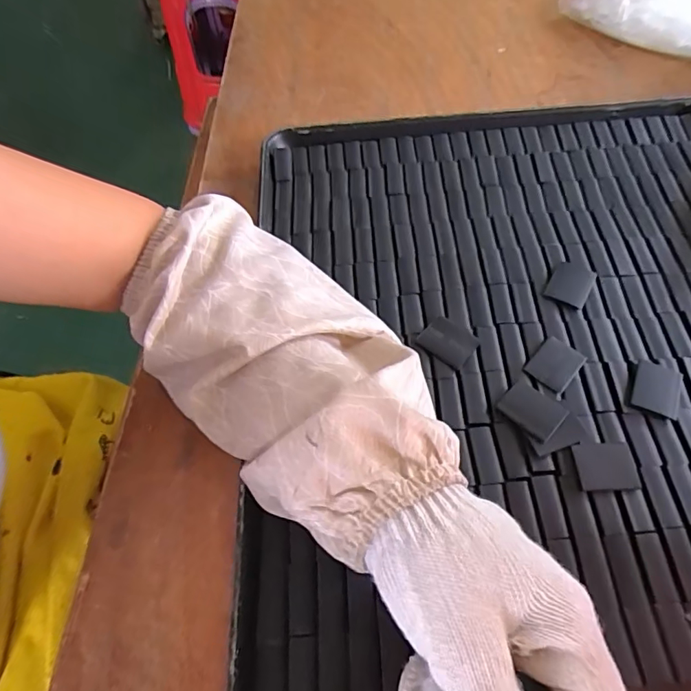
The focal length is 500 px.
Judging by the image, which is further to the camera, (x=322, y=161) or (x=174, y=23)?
(x=174, y=23)

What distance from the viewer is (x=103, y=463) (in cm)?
39.8

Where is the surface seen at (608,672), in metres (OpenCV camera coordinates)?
(0.089, 0.111, 0.170)

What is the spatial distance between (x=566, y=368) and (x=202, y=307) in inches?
8.48

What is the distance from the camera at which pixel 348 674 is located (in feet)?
0.794

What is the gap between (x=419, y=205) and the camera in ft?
1.270

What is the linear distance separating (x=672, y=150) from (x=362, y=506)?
0.388 meters

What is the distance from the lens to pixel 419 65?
0.528m

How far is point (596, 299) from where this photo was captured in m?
0.325

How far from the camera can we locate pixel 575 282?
0.331m

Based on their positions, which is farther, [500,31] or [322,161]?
[500,31]

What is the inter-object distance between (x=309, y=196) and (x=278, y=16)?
11.54 inches

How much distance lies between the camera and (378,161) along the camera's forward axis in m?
0.414

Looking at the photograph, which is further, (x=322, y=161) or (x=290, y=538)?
(x=322, y=161)

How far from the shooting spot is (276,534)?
0.274 m

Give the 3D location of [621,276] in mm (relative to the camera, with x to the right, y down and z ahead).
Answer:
(189, -47, 337)

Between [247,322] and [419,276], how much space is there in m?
0.141

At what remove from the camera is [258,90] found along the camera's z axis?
1.666 feet

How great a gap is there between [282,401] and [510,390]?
0.138 meters

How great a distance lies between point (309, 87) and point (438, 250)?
25.6 centimetres

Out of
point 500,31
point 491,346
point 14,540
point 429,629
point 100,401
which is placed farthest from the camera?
point 500,31

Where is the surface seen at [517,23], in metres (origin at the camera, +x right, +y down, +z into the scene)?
(0.184, -0.345, 0.526)

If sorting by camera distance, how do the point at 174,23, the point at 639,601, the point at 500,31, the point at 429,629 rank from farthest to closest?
the point at 174,23 → the point at 500,31 → the point at 639,601 → the point at 429,629
